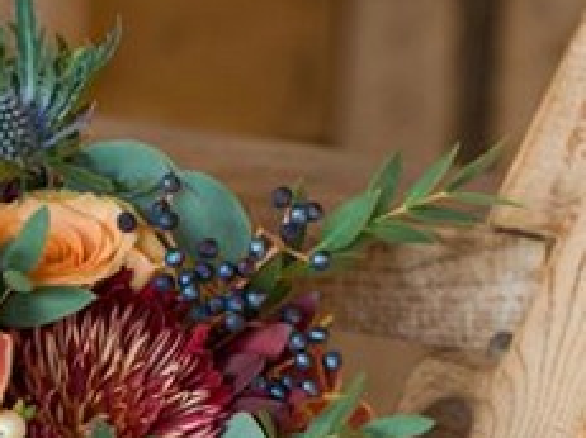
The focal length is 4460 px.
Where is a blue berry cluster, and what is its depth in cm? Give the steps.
Position in the image: (239, 289)
Edges: (163, 181), (328, 378)
Apparent span = sqrt((328 - 163)**2 + (378 - 181)**2) = 257 px
True span ~ 7.9 cm
Depth = focal length * true span / apparent span = 4460 * 7.9 / 257 = 137.1 cm
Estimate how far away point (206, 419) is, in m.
1.33
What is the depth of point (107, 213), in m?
1.38
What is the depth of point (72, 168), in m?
1.40
